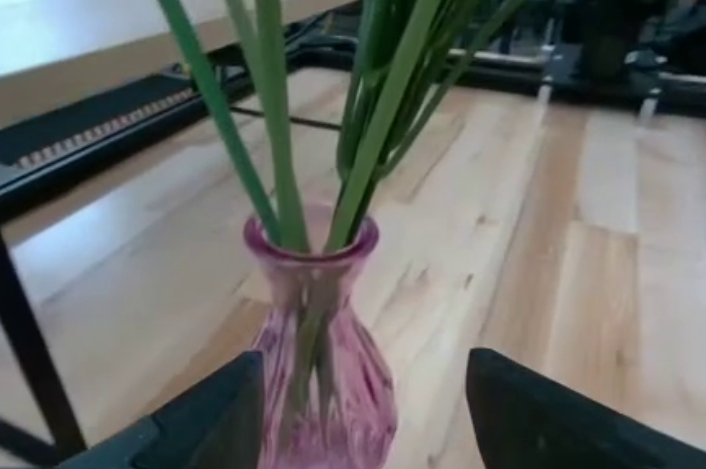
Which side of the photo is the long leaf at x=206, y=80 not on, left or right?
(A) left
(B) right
B
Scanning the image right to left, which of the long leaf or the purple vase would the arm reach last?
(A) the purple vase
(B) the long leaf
B
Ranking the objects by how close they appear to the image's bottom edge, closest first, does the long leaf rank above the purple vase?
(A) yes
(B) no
B
